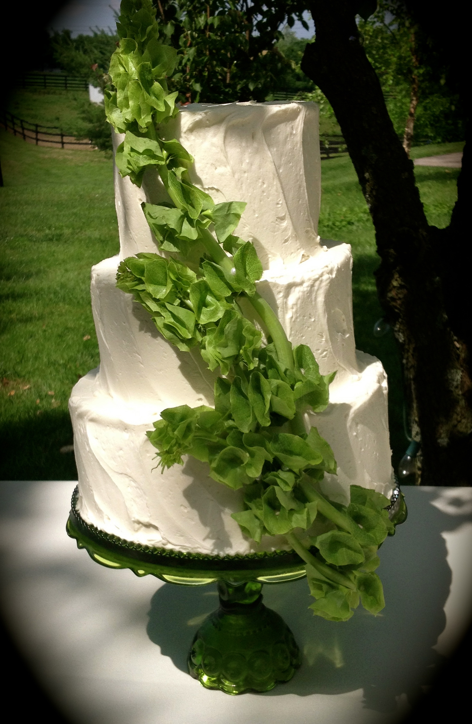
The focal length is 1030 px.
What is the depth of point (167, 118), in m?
0.786
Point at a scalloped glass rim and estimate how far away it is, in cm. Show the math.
Pixel: (193, 561)
Endpoints: (77, 547), (402, 521)
Size in pixels = sqrt((402 - 77)^2 + (547 - 521)^2) = 326 px
Actual size: about 25.7 cm
Distance = focal length * actual size / size in pixels = 1030 * 25.7 / 326 = 81.2 cm
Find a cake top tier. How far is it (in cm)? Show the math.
Pixel: (244, 174)
Endpoints: (117, 182), (320, 169)
Size in pixels = sqrt((320 - 117)^2 + (182 - 169)^2) = 203 px
Actual size: about 16.0 cm
Distance = focal length * actual size / size in pixels = 1030 * 16.0 / 203 = 81.2 cm
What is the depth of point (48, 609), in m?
1.026
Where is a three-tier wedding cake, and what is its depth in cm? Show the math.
Pixel: (174, 376)
Endpoints: (167, 547), (283, 105)
Size in pixels = sqrt((283 - 167)^2 + (547 - 105)^2) = 457 px
Actual size: about 36.7 cm
Distance = focal length * actual size / size in pixels = 1030 * 36.7 / 457 = 82.7 cm
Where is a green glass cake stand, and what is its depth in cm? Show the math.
Pixel: (240, 612)
Endpoints: (66, 525), (298, 650)
Size in pixels = sqrt((298 - 66)^2 + (650 - 525)^2) = 264 px
Actual size: about 23.2 cm
Distance = focal length * actual size / size in pixels = 1030 * 23.2 / 264 = 90.5 cm
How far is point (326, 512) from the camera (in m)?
0.786
